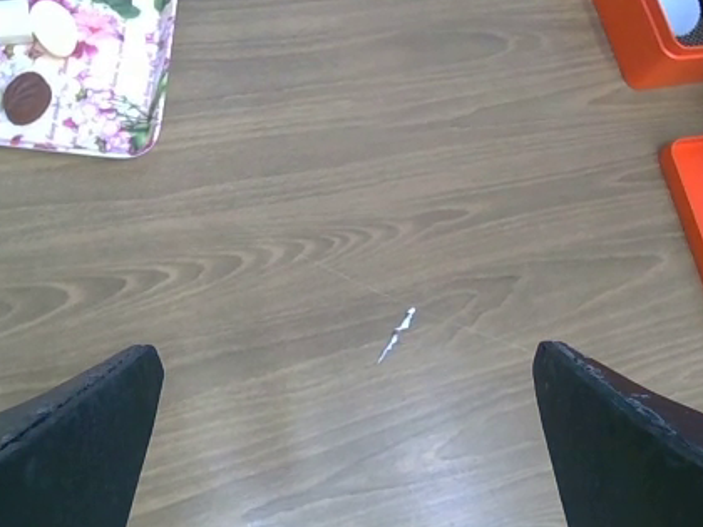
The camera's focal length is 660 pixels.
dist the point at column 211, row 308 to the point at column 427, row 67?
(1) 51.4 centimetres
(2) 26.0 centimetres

2

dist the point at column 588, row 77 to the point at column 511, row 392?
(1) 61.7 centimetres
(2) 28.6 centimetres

2

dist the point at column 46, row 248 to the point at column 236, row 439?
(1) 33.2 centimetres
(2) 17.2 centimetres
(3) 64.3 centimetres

2

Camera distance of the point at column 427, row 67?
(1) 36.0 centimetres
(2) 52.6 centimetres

2

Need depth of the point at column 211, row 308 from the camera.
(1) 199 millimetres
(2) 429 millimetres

2

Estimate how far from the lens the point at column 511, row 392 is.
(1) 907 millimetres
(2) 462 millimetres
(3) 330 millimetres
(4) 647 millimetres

2

